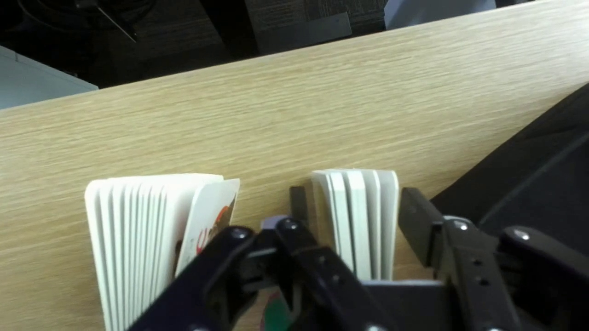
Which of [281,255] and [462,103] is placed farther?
[462,103]

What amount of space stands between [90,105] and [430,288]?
245 millimetres

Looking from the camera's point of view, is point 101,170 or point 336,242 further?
point 101,170

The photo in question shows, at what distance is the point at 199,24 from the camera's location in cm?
103.9

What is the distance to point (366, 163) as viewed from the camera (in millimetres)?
239

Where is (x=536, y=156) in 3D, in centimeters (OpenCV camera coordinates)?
(13.1, -0.6, 18.3)

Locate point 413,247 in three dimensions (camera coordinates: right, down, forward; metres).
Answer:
(0.054, 0.036, 0.152)

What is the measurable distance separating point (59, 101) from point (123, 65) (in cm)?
91.9

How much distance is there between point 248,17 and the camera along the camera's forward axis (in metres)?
0.755

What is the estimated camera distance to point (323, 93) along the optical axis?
0.783 feet

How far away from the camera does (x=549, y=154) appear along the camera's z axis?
176mm

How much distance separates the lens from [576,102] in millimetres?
215

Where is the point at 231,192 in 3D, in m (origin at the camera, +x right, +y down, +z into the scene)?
(-0.039, 0.016, 0.211)

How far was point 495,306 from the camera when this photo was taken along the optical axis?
0.076 metres

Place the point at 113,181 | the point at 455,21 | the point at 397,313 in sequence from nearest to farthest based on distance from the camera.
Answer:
the point at 397,313 < the point at 113,181 < the point at 455,21

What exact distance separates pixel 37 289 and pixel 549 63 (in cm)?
39.5

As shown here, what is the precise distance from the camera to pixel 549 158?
6.78 inches

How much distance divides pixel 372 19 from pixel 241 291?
1098 millimetres

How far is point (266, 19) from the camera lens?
1062 mm

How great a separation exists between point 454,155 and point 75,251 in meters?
0.277

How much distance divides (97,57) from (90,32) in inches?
2.97

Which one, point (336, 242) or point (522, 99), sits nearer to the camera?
point (336, 242)

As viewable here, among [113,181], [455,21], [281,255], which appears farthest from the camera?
[455,21]
